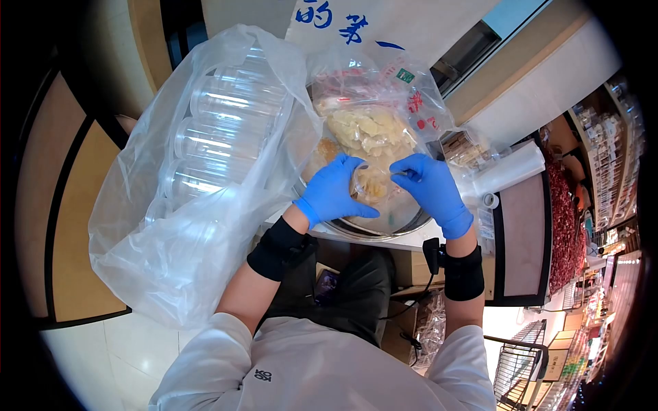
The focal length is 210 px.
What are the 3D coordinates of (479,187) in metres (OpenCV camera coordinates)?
(0.565, -0.062, 0.671)

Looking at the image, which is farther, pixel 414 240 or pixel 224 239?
pixel 414 240

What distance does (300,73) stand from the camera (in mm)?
284

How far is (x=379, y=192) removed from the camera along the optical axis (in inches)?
14.82

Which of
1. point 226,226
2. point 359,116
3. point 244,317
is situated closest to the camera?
point 226,226

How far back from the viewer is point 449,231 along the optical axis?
0.278 metres

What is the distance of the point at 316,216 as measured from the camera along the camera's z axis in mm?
322

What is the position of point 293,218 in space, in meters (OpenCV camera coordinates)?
(-0.060, 0.022, 0.319)

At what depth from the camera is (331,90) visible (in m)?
0.496

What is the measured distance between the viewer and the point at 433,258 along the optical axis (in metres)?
0.342

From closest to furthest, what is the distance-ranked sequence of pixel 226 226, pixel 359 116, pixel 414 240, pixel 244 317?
pixel 226 226, pixel 244 317, pixel 359 116, pixel 414 240

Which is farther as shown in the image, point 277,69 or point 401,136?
point 401,136

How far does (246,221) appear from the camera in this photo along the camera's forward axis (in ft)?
0.899

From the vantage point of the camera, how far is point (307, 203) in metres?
0.328

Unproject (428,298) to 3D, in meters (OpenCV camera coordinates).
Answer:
(0.322, 0.319, 0.610)

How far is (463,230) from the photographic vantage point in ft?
0.872

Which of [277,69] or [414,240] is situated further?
[414,240]

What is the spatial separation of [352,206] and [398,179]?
3.49 inches

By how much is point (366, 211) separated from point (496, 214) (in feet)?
2.148

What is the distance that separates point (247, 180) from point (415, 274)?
549 millimetres

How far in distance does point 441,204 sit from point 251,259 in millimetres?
306

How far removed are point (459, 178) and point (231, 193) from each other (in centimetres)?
72.9

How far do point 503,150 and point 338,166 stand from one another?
0.713 m
